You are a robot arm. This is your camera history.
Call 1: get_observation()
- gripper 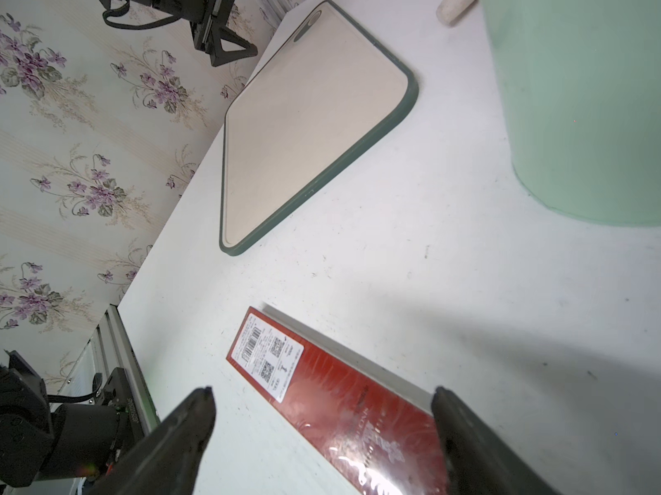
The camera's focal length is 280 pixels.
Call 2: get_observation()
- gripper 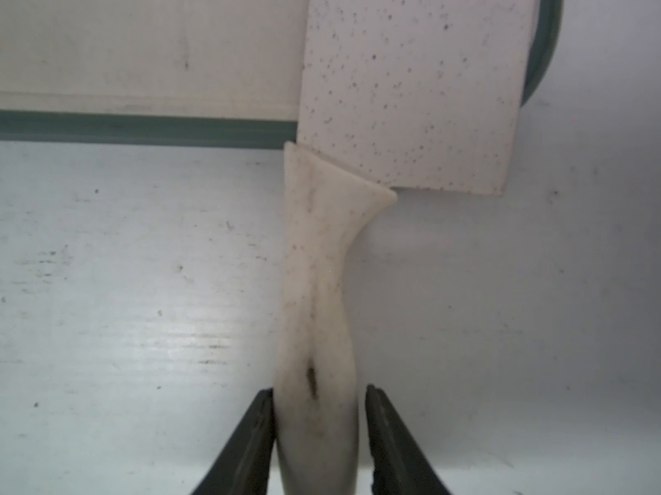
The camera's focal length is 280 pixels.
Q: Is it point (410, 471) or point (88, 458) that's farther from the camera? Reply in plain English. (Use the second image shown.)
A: It would be point (88, 458).
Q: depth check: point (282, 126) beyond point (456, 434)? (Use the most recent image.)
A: No
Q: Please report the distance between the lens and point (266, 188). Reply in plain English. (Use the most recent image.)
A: It's roughly 0.093 metres from the lens.
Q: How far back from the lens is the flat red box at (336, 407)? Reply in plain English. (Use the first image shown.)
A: Around 0.162 metres.
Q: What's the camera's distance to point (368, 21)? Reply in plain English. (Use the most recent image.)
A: 0.082 metres from the camera.
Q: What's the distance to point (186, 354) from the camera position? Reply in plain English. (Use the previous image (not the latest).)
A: 0.298 metres, roughly.
